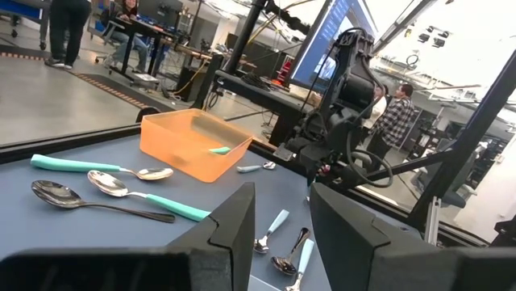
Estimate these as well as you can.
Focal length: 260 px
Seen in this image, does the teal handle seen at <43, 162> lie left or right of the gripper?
Left.
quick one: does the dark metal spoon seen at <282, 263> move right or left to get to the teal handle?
Left.
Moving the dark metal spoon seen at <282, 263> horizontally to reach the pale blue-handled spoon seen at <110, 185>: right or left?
Left.
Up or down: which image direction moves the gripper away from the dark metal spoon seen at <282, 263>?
Up.
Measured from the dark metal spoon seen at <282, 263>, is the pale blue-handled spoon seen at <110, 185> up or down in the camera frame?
Up.
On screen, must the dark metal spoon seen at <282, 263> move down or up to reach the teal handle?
Up.
